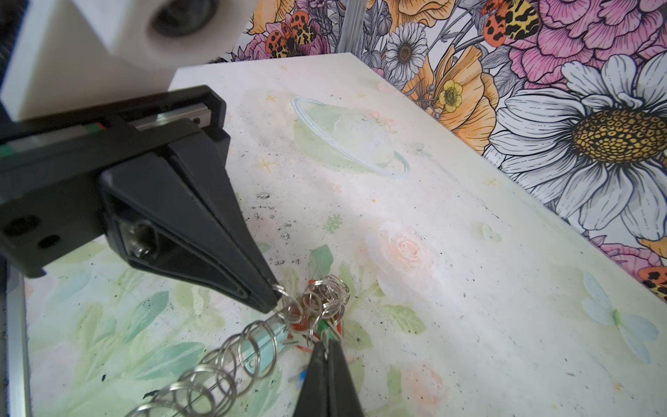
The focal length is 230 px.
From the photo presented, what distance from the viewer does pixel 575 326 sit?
1.022 feet

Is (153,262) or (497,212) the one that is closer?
(153,262)

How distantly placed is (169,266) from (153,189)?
0.154ft

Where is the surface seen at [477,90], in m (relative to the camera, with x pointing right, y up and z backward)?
(0.326, 0.263, -0.504)

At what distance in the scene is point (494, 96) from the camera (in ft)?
1.59

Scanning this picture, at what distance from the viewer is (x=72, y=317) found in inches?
8.43

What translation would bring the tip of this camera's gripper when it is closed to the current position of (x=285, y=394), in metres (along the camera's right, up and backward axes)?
(-0.036, -0.097, -0.118)

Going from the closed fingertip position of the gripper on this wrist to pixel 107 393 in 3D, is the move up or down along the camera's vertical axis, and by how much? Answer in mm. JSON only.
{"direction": "down", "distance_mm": 81}

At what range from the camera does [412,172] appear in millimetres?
429

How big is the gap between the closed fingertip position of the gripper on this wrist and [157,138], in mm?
107

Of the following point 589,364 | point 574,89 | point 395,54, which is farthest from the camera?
point 395,54

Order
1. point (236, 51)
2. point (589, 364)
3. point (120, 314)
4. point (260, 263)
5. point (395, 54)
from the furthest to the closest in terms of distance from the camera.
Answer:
point (395, 54)
point (236, 51)
point (589, 364)
point (120, 314)
point (260, 263)

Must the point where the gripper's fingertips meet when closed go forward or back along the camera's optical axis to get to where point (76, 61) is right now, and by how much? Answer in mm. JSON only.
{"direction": "back", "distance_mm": 25}

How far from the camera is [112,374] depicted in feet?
0.65

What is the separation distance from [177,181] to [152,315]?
199 millimetres

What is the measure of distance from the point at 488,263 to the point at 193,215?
0.39 metres

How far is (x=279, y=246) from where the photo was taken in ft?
0.96

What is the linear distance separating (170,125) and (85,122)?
2.7 centimetres

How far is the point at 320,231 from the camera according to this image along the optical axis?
318 mm

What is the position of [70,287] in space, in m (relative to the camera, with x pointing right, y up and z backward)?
(-0.250, -0.060, -0.227)

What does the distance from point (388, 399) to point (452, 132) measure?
566 mm

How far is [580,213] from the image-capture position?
0.44 meters

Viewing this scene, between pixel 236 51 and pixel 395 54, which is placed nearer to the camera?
pixel 236 51

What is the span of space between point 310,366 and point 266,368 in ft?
0.57

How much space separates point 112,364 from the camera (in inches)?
7.92

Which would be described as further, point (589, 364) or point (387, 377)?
point (589, 364)

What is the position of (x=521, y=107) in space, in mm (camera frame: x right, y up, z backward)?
(380, 207, -455)
